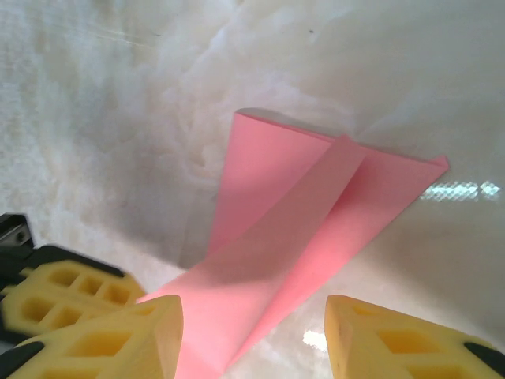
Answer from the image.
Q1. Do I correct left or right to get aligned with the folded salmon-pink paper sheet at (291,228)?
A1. Easy: right.

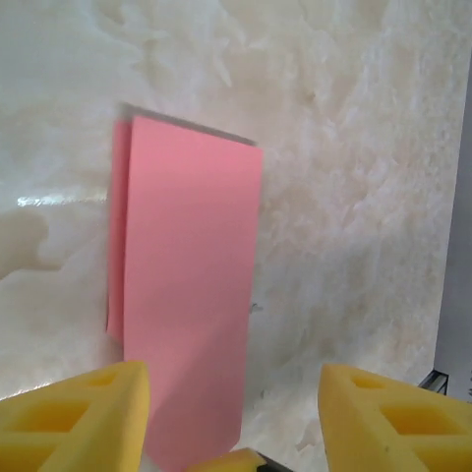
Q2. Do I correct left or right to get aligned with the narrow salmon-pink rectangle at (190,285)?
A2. Easy: left.

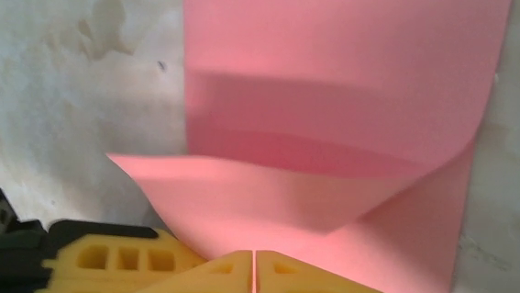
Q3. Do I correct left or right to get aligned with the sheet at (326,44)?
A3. Easy: right.

